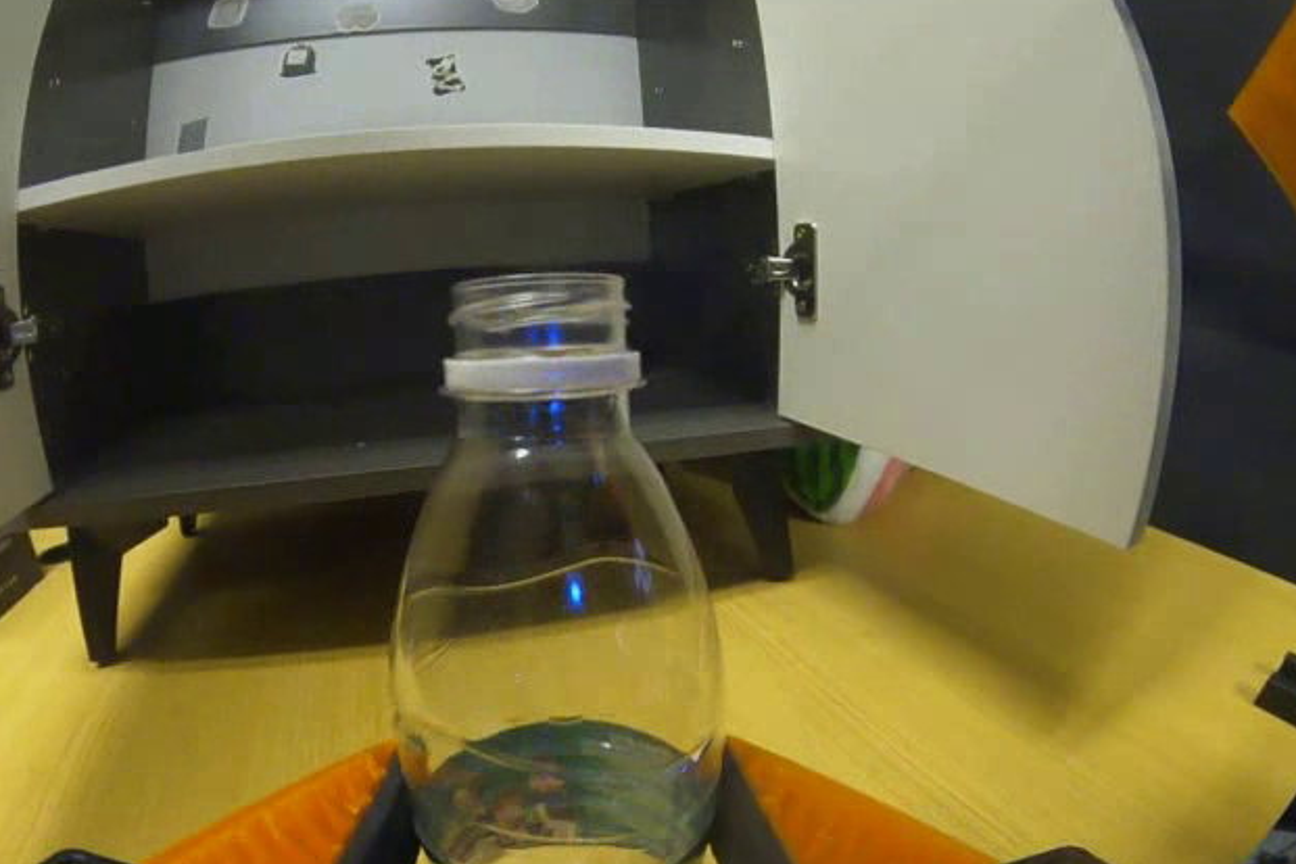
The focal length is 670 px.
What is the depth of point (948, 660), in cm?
32.6
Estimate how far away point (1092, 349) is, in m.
0.190
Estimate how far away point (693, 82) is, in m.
0.479
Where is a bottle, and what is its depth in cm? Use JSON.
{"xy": [552, 639], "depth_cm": 10.2}
